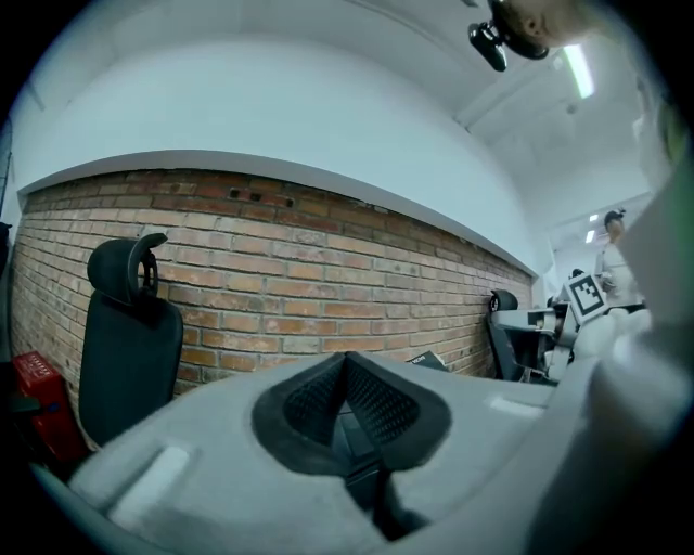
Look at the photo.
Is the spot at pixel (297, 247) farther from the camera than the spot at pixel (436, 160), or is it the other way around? For the spot at pixel (297, 247) versus the spot at pixel (436, 160), the deeper object is the spot at pixel (436, 160).
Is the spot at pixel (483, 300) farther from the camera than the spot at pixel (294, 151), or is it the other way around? For the spot at pixel (483, 300) versus the spot at pixel (294, 151), the deeper object is the spot at pixel (483, 300).
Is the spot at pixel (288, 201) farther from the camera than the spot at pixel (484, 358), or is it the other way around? For the spot at pixel (288, 201) versus the spot at pixel (484, 358), the deeper object is the spot at pixel (484, 358).
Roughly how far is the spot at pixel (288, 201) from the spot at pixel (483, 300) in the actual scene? The actual distance between the spot at pixel (288, 201) and the spot at pixel (483, 300) is close to 122.3 cm.
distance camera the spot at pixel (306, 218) The spot at pixel (306, 218) sits 53.4 cm from the camera.
